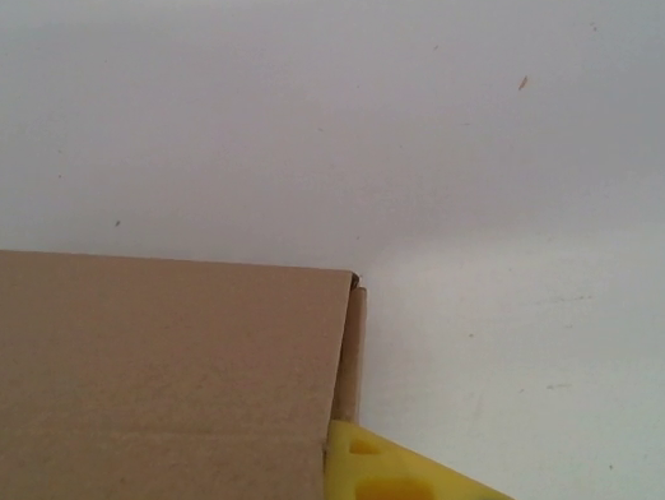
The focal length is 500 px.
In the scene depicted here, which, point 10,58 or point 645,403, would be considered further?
point 10,58

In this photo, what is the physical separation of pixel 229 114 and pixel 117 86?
0.05 meters

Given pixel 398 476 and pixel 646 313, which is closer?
pixel 398 476

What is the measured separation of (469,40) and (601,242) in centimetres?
9.4

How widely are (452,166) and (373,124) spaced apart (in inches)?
1.39

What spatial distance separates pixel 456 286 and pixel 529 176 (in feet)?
0.17

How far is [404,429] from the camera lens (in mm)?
185

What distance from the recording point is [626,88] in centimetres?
19.6

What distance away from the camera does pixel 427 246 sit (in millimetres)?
193

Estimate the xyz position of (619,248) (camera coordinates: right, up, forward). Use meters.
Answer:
(0.108, 0.001, 0.189)

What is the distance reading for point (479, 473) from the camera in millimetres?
182

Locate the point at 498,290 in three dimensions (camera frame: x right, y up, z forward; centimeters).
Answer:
(6.3, -1.5, 19.0)

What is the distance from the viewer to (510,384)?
0.18 meters

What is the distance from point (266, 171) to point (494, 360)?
114 millimetres

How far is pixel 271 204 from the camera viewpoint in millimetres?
198

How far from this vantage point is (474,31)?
0.663 ft

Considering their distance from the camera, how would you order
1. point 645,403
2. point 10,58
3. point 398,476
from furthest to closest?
point 10,58, point 645,403, point 398,476

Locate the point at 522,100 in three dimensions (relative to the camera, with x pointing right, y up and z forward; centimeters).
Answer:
(7.4, 5.8, 19.8)

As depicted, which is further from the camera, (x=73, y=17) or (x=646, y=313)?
(x=73, y=17)

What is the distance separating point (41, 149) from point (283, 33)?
11.3 cm

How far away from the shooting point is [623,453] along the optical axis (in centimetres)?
18.1

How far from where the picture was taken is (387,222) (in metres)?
0.20

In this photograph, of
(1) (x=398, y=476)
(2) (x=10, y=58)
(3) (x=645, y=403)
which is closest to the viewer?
(1) (x=398, y=476)
